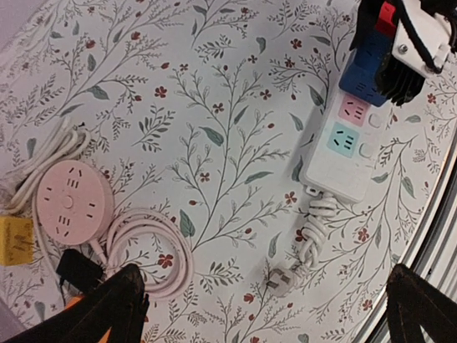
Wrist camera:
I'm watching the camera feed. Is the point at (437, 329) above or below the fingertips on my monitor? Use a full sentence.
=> The point at (437, 329) appears below the fingertips in the frame.
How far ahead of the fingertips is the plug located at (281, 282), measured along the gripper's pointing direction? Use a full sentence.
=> Ignoring sideways offset, the plug located at (281, 282) is ahead of the fingertips along the gripper's axis by 13 cm.
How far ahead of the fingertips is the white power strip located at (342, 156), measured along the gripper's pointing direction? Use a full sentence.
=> Ignoring sideways offset, the white power strip located at (342, 156) is ahead of the fingertips along the gripper's axis by 22 cm.
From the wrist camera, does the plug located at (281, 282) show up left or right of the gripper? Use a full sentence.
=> The side of the gripper that the plug located at (281, 282) is on is the right.
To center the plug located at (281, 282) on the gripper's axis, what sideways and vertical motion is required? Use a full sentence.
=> The in-plane displacement from the gripper axis to the plug located at (281, 282) amounts to 2 cm to the right and 17 cm down.
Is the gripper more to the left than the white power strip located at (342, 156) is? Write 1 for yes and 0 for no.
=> 1
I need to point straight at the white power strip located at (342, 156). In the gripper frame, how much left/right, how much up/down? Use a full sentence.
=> To center the white power strip located at (342, 156) on the tool axis, the gripper moves 9 cm to the right and 7 cm down.
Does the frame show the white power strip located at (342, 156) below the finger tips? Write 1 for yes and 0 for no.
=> 0.
